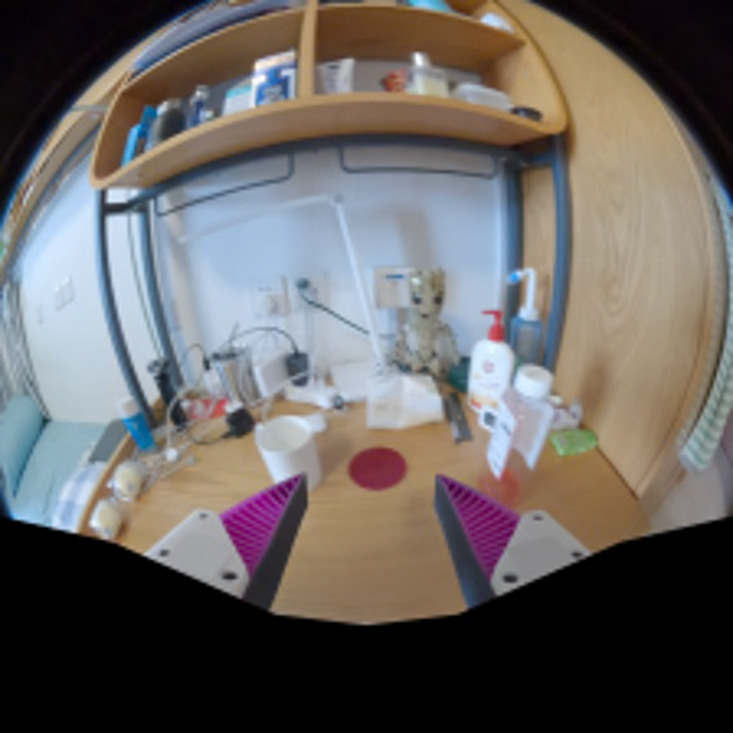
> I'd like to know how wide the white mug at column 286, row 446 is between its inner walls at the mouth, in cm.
About 7 cm.
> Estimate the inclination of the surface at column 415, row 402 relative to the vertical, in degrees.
About 26 deg.
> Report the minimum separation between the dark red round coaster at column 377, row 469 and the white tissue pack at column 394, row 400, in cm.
About 5 cm.
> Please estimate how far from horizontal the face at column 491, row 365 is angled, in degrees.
About 89 deg.
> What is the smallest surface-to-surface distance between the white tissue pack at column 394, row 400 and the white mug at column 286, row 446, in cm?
About 11 cm.
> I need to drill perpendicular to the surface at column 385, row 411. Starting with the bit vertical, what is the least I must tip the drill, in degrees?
About 74 deg.
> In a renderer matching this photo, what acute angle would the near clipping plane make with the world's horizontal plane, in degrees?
About 62 deg.
